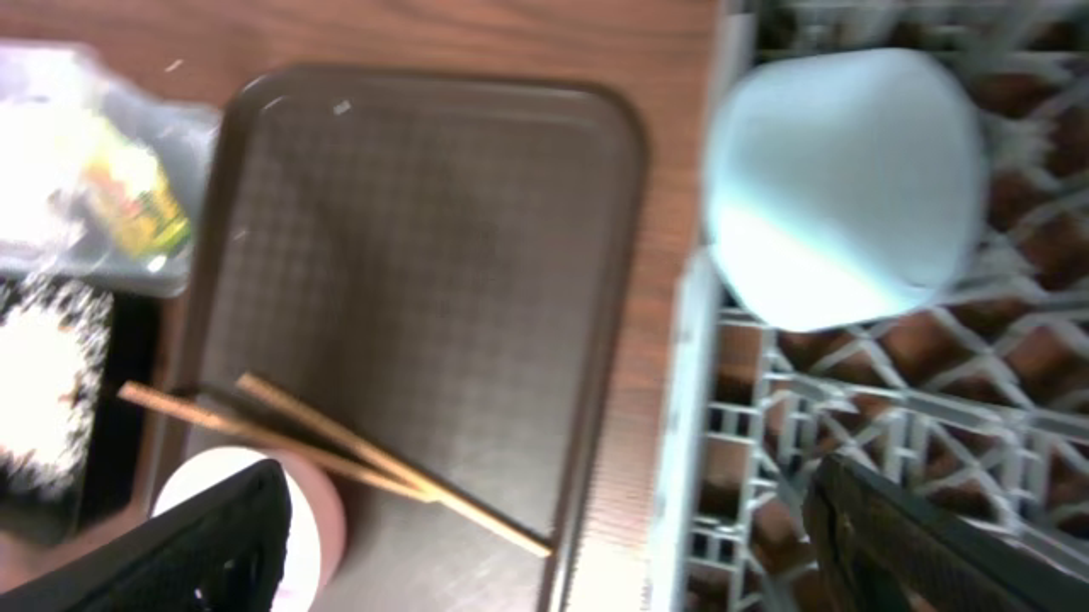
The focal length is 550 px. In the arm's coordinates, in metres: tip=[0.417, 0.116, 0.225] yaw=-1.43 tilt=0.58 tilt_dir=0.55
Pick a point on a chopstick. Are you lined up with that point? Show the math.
Chopstick: at (266, 391)
Going straight down, the gripper lands at: (643, 404)
Offset right in the image ≈ -0.255 m
Offset up in the image ≈ 0.002 m
Image right, in the arm's axes = (cos(yaw), sin(yaw)) = (cos(-1.43), sin(-1.43)) = (0.140, -0.990)
Image up, in the arm's axes = (-sin(yaw), cos(yaw)) = (0.990, 0.140)
Move = offset right × image right + offset up × image up = -0.255 × (0.140, -0.990) + 0.002 × (0.990, 0.140) = (-0.034, 0.253) m
New position = tip + move = (0.417, 0.116) + (-0.034, 0.253) = (0.383, 0.369) m
Length of the move = √((-0.034)² + 0.253²) = 0.255 m
Lined up (within 0.02 m)? 0.255 ≥ 0.02, so no
